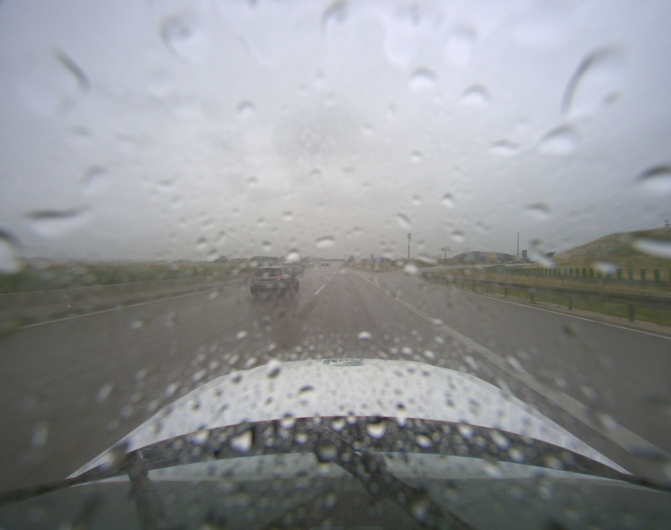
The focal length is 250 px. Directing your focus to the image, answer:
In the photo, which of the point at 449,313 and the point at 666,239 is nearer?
the point at 449,313

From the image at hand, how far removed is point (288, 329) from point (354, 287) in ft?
152

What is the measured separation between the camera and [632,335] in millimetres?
5310

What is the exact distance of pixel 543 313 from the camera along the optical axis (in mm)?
7916

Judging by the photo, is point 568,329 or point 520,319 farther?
point 520,319

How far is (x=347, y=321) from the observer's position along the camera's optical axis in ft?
21.5

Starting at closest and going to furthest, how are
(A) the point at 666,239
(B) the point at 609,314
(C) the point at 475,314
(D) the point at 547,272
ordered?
(C) the point at 475,314 < (B) the point at 609,314 < (D) the point at 547,272 < (A) the point at 666,239

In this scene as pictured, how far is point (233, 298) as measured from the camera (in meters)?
9.67

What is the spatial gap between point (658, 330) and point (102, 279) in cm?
1825

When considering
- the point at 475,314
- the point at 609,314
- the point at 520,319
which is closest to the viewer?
the point at 520,319

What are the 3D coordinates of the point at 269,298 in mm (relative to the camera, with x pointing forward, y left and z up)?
(9969, 2819, -1377)

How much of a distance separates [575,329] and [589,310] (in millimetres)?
5450

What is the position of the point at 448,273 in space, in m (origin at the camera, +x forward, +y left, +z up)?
(42.31, -18.25, -1.60)

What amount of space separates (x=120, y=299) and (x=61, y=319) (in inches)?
138

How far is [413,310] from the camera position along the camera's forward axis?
8275 mm

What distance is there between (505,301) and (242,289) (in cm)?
1080

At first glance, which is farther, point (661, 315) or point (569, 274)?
point (569, 274)

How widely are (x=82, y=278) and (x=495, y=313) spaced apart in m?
15.0

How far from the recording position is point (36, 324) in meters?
6.95

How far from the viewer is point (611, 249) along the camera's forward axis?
56.4 metres

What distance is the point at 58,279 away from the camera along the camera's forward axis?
8.96 metres

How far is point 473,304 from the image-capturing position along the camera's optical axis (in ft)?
31.2

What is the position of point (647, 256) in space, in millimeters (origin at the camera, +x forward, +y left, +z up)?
(42789, -52371, 1147)
